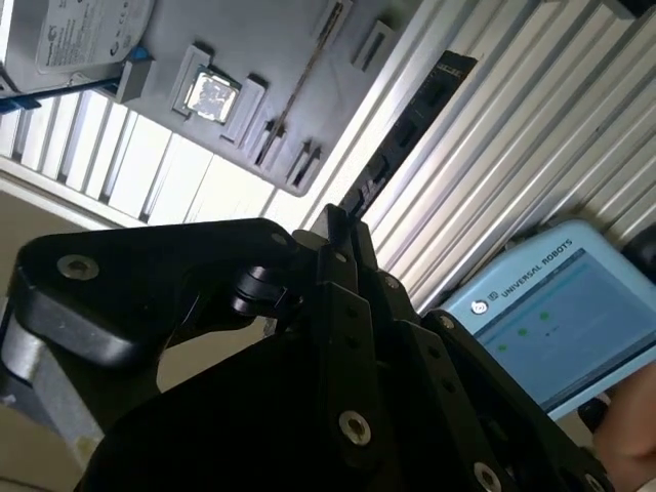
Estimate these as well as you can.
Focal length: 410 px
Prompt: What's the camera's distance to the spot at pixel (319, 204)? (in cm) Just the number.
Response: 38.6

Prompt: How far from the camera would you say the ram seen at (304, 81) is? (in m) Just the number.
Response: 0.323

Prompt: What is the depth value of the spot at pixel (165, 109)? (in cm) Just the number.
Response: 33.5

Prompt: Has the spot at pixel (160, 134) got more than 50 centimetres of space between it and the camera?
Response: No.

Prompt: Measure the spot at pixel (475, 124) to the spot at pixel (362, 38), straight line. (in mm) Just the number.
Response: 121

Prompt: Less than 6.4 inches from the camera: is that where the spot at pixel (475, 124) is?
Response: No.

